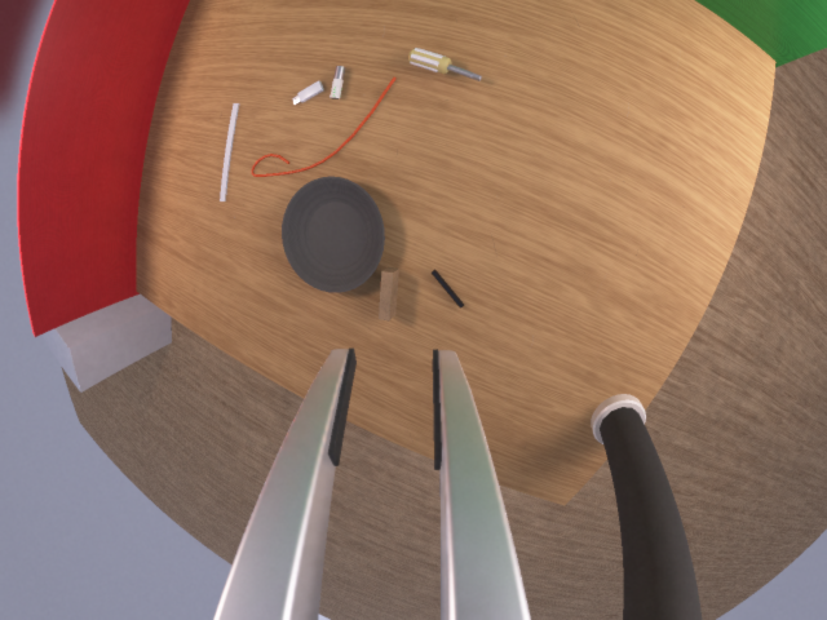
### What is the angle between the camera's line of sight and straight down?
About 24°.

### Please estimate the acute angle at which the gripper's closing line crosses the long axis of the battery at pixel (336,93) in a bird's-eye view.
About 80°.

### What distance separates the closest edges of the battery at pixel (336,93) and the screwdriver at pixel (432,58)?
About 9 centimetres.

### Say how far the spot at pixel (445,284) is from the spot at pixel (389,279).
About 7 centimetres.

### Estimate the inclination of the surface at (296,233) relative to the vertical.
About 58°.

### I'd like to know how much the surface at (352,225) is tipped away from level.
About 0°.

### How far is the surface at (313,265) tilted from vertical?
About 60°.

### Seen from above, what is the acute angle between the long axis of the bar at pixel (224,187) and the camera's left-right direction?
About 78°.

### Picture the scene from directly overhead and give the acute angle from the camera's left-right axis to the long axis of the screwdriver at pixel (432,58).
About 25°.

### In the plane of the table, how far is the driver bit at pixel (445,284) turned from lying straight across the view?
About 48°.

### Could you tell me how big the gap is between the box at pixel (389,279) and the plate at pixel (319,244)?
About 1 centimetre.

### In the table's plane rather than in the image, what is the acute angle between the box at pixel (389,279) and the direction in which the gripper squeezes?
About 85°.

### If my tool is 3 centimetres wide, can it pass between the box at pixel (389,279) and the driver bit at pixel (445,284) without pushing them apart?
Yes.

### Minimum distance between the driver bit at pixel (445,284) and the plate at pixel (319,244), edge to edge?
About 7 centimetres.

